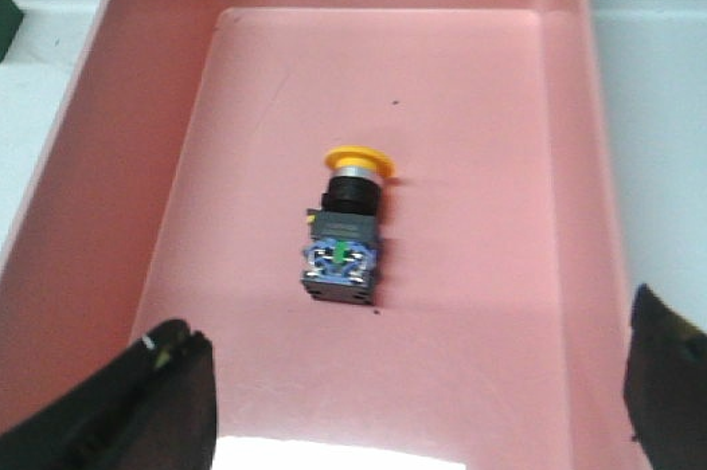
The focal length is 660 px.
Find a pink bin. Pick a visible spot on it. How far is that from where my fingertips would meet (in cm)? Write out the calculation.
Where the fingertips would meet: at (418, 363), depth ≈ 11.7 cm
Pink bin: at (288, 19), depth ≈ 44.6 cm
Forward = object depth - fingertip depth = 44.6 - 11.7 = 32.9 cm
Right of the fingertips ≈ -7.9 cm
Down from the fingertips ≈ -14.1 cm
Straight-line distance = sqrt(forward^2 + right^2 + down^2) = sqrt(32.9^2 + (-7.9)^2 + (-14.1)^2) = 36.7 cm
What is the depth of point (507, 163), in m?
0.38
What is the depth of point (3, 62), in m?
0.45
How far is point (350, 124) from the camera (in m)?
0.40
